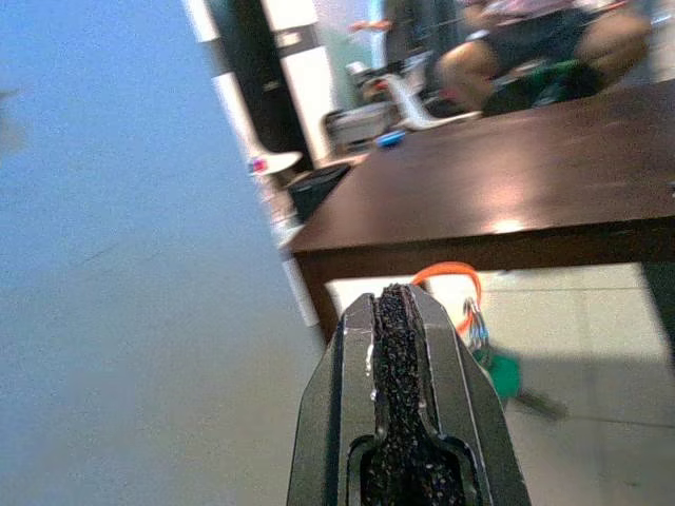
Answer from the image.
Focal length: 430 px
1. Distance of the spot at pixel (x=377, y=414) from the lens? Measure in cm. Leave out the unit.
6.9
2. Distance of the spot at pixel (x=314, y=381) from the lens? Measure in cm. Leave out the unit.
7.8
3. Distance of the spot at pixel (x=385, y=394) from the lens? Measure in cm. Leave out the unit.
7.2
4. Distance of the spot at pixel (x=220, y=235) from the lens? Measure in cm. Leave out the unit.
31.0
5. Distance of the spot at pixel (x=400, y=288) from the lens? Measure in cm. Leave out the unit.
10.1
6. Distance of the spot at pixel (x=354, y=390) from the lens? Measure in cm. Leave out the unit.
7.2
